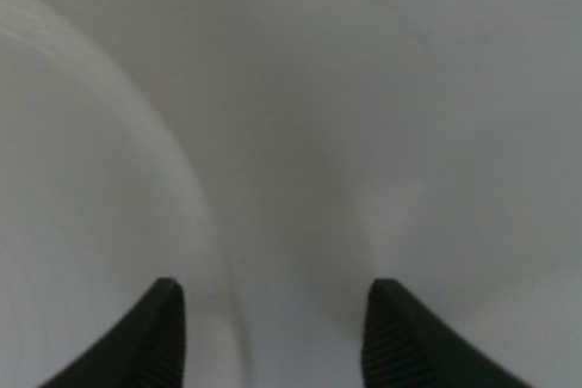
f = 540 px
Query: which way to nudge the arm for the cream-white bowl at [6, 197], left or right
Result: left
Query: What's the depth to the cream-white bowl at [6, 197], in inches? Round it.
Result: 6
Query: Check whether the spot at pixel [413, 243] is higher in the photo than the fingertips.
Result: yes
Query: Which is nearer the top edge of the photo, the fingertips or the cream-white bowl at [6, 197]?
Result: the cream-white bowl at [6, 197]
